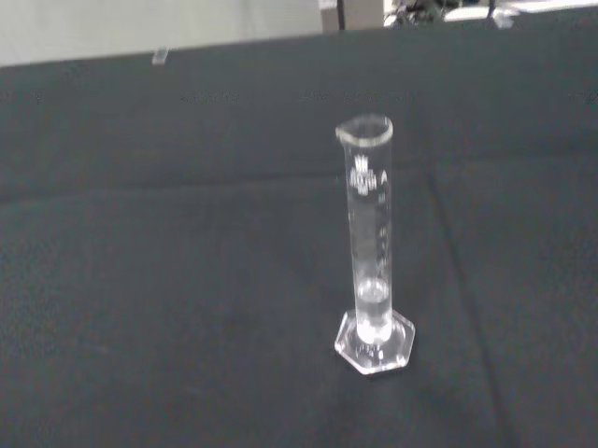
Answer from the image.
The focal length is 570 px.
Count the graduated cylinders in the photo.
There is one graduated cylinder.
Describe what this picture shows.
A clear graduated cylinder holding a little clear liquid stands on a dark cloth, with a pale surface and some clutter at the top edge.
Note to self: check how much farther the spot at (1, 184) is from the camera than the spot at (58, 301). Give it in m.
0.142 m
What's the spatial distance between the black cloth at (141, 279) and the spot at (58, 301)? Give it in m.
0.073 m
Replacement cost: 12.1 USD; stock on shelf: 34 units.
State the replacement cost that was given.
The replacement cost is 12.1 USD.
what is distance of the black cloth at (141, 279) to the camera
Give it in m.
0.516 m
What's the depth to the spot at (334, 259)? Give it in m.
0.510 m
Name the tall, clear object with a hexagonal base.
A graduated cylinder
